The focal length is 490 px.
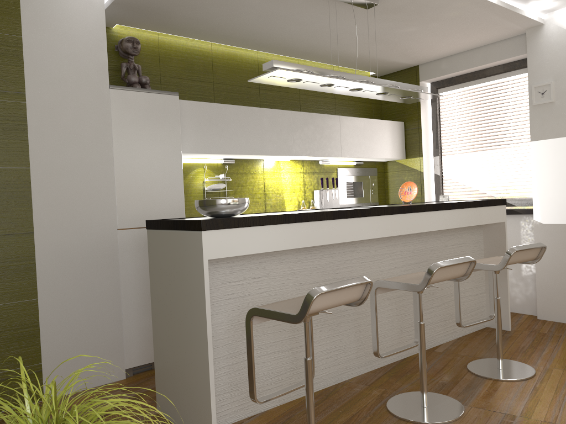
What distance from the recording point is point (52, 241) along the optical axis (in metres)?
3.19

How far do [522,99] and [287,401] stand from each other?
377 centimetres

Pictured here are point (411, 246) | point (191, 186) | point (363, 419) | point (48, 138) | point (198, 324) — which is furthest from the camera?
point (191, 186)

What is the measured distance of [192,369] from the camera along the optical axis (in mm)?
2509

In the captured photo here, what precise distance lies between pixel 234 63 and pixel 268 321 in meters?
2.76

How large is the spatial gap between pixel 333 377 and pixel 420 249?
1228 millimetres

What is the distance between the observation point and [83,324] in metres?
3.31

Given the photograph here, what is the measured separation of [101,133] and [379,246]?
2.10 metres

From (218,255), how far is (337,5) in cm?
232

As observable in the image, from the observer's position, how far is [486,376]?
3.15m

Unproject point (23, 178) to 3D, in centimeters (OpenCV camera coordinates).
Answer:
(-164, -21, 309)

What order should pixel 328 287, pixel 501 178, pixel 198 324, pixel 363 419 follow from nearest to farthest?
pixel 328 287 → pixel 198 324 → pixel 363 419 → pixel 501 178

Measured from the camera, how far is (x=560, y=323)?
4359mm

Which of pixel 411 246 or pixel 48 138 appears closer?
pixel 48 138

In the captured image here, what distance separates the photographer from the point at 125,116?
11.5 feet

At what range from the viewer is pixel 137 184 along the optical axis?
3.56 meters

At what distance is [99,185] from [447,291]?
2.80 meters

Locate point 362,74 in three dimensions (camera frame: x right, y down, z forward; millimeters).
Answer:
(941, -1618, 5774)

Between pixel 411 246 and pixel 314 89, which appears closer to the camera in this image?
pixel 314 89

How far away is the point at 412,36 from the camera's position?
4.52 meters

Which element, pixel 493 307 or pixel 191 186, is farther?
pixel 191 186

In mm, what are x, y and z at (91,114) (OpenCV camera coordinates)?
(-1313, -673, 3360)

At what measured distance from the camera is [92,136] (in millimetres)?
3363
